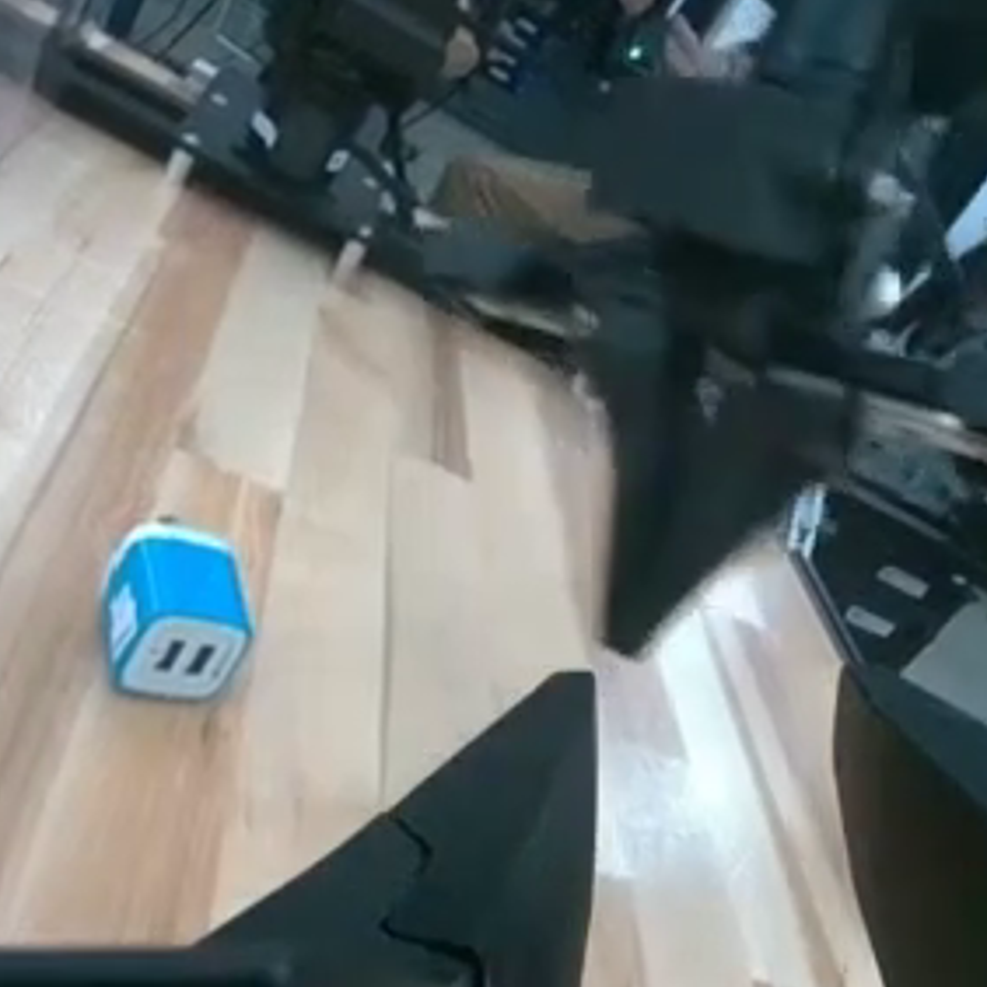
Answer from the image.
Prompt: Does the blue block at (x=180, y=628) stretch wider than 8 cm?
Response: no

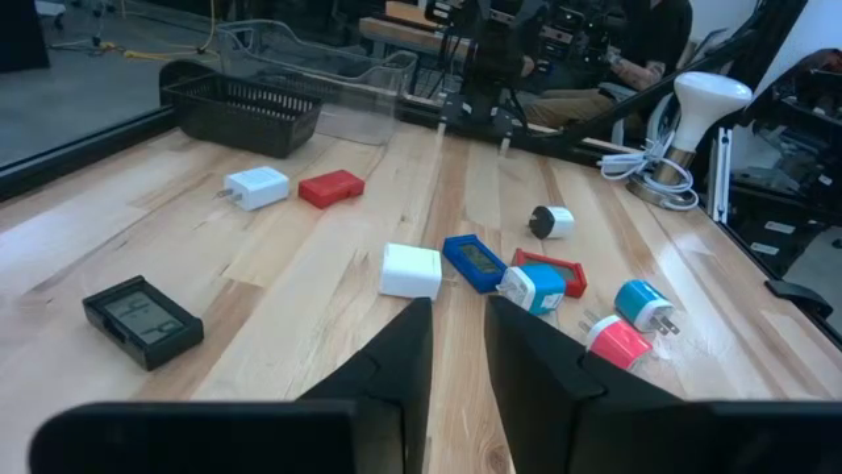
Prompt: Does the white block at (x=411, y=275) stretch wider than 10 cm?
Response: no

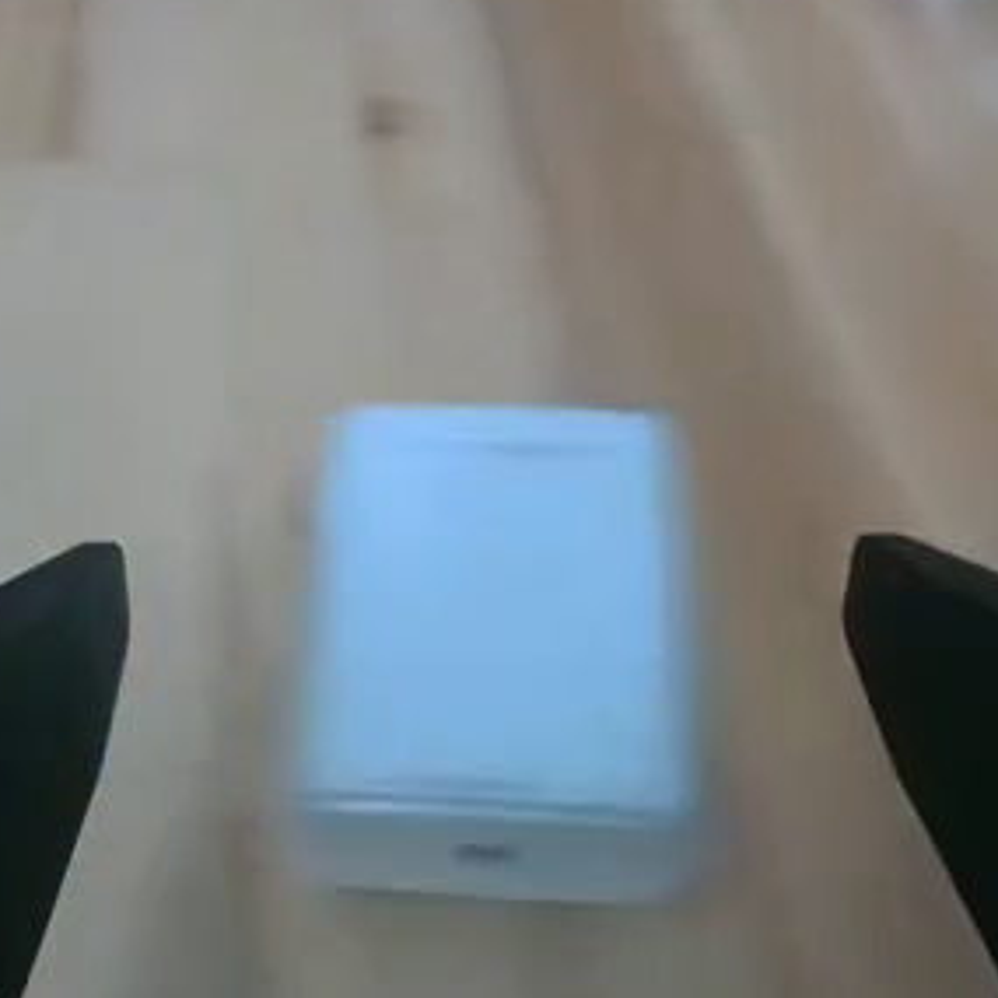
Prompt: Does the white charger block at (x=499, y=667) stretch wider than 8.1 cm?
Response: no

